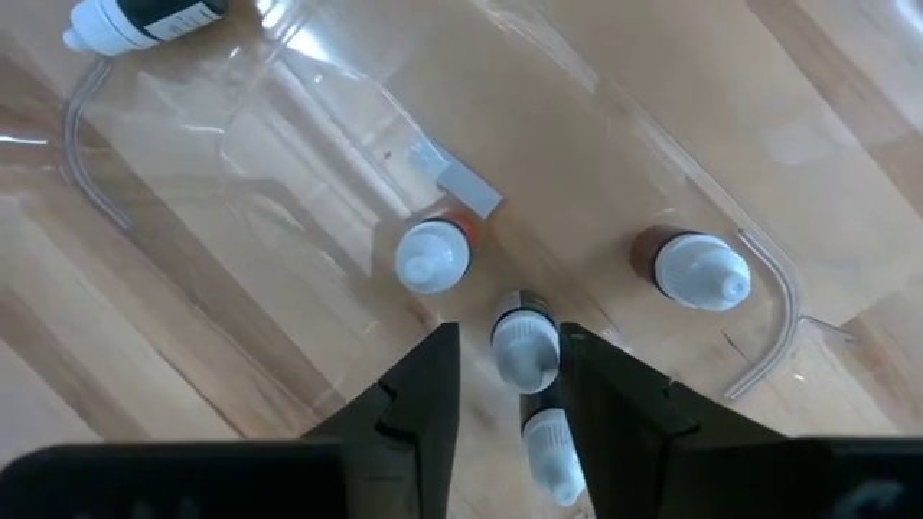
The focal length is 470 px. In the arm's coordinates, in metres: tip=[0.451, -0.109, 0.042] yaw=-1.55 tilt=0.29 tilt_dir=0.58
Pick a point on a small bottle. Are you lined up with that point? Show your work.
Small bottle: at (527, 346)
Spot straight below the gripper: (513, 340)
Gap right in the picture ≈ 0.003 m
Gap up in the picture ≈ -0.001 m
Picture right, in the arm's axes = (cos(yaw), sin(yaw)) = (cos(-1.55), sin(-1.55)) = (0.021, -1.000)
Picture up, in the arm's axes = (-sin(yaw), cos(yaw)) = (1.000, 0.021)
Move = gap right · picture right + gap up · picture up = 0.003 · (0.021, -1.000) + (-0.001) · (1.000, 0.021) = (-0.001, -0.003) m
Goal = tip + move = (0.451, -0.109) + (-0.001, -0.003) = (0.450, -0.112) m
Length of the move = √((-0.001)² + (-0.003)²) = 0.003 m
Lined up (within 0.02 m)? 0.003 < 0.02, so yes
